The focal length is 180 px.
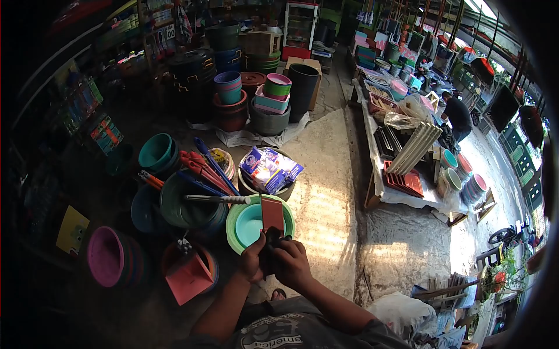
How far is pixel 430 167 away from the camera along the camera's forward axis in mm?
1199

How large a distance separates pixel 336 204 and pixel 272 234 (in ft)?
4.05

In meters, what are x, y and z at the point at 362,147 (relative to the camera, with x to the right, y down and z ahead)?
(0.919, -0.324, 1.848)

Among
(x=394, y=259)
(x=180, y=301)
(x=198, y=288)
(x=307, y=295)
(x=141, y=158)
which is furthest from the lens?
(x=394, y=259)

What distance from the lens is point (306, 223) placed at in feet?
4.59

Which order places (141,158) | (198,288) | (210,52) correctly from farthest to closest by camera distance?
(210,52), (141,158), (198,288)

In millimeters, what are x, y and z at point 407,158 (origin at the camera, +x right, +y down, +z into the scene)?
(913, -127, 1053)

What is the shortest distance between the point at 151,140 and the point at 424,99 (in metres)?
3.31

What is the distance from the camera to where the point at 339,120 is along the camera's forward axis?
85.35 inches

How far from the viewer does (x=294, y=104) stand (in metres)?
1.76

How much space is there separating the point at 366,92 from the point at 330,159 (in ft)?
3.18

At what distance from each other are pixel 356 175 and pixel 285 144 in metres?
0.81

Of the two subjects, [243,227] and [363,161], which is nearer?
[243,227]

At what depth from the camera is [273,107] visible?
5.037ft

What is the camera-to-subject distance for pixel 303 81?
1.58 meters

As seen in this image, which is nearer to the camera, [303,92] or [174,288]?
[174,288]

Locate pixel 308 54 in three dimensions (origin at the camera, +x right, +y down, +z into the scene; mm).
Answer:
(489, -2189, 2639)

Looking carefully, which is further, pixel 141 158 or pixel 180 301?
pixel 141 158

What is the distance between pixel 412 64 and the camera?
217.4cm

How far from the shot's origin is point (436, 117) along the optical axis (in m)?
1.69

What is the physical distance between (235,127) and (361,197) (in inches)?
56.89

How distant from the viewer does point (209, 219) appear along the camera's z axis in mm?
796

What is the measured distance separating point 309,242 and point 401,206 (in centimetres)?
101.5
